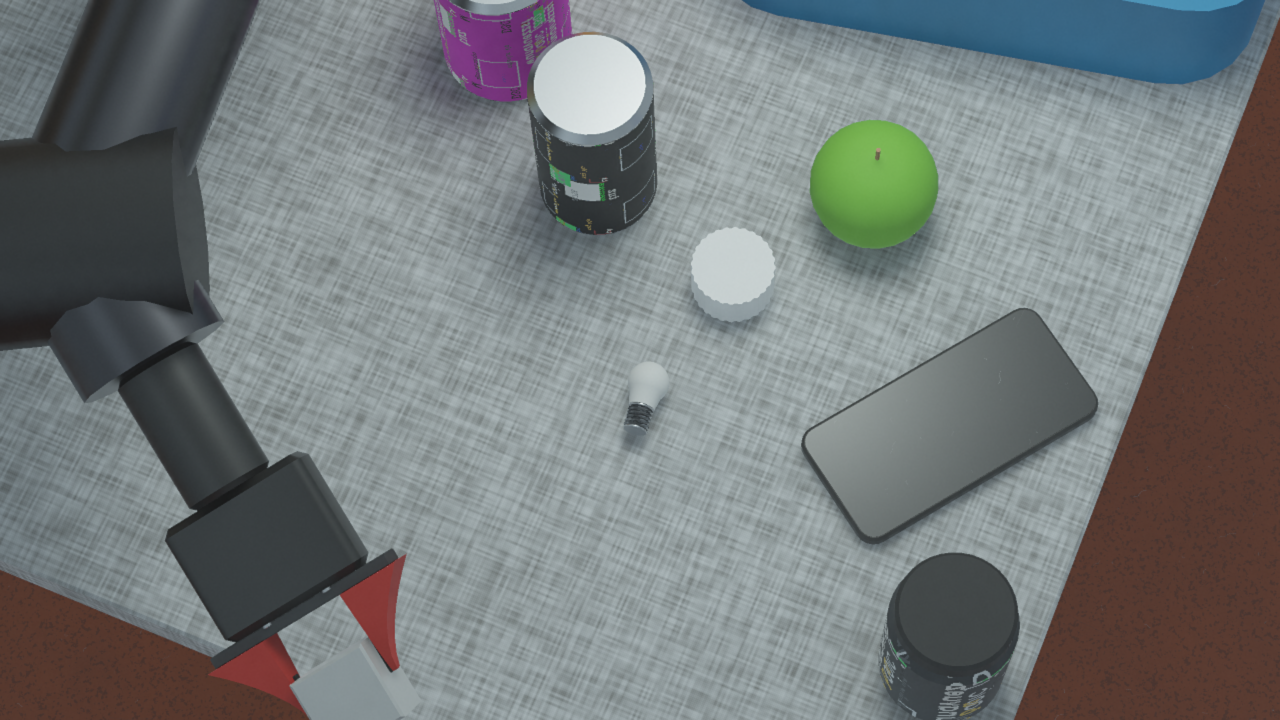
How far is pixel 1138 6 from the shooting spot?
145.9cm

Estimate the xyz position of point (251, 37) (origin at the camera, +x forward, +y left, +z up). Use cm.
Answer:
(155.7, 22.4, 18.6)

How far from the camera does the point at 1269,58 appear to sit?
2574 mm

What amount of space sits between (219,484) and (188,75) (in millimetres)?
196

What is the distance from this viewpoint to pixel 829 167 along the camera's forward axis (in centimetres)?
145.6

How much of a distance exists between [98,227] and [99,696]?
1.20 metres

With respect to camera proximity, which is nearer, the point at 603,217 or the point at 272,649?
the point at 272,649

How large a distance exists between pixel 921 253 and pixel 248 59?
40.1 cm

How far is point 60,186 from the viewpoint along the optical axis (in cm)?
125.9

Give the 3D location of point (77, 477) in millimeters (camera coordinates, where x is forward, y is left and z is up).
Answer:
(1461, 304, -63)

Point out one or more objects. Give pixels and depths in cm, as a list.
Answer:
- jar (948, 637): 131.2 cm
- bulb (644, 395): 145.0 cm

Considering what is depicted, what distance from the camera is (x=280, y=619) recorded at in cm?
129.4

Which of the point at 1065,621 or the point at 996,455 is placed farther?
the point at 1065,621

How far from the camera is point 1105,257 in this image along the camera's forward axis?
149.4 centimetres

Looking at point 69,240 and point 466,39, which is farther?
point 466,39

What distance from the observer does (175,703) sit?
2369 millimetres

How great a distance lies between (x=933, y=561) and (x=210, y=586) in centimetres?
35.1

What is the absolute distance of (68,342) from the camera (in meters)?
1.27
